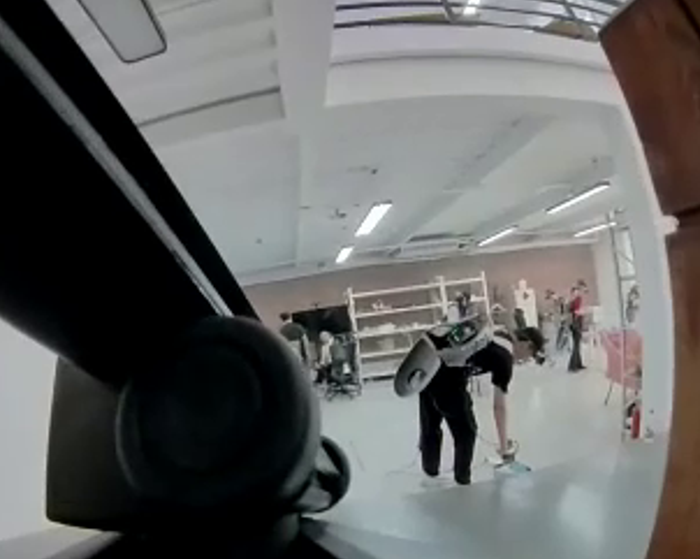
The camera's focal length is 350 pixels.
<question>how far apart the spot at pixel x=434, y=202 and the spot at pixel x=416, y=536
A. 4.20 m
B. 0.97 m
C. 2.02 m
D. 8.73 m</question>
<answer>A</answer>
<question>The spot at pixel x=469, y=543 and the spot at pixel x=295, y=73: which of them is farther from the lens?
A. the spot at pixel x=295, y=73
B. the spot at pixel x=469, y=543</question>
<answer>A</answer>
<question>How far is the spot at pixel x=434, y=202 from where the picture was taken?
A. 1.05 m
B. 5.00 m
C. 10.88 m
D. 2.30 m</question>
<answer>B</answer>
